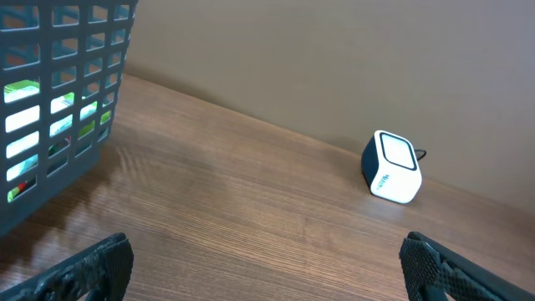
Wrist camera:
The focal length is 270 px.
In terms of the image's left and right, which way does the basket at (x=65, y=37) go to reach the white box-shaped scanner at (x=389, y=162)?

right

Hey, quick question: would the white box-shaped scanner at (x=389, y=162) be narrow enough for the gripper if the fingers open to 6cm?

no

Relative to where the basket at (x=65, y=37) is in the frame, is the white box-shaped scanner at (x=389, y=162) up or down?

down

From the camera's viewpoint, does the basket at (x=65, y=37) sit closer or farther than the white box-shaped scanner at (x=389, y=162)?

closer

